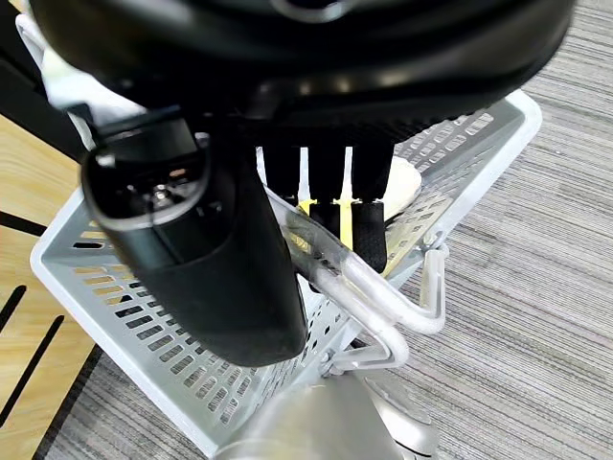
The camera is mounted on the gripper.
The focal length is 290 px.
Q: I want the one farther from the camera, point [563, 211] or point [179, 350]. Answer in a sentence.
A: That would be point [563, 211].
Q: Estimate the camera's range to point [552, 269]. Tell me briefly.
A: Close to 21.8 inches.
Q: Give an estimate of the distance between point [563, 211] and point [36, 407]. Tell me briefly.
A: Best guess: 41.8 inches.
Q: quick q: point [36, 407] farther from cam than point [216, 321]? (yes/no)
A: yes
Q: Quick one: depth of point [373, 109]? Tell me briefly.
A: Close to 2.2 inches.
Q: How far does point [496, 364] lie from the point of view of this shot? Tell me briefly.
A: About 20.5 inches from the camera.
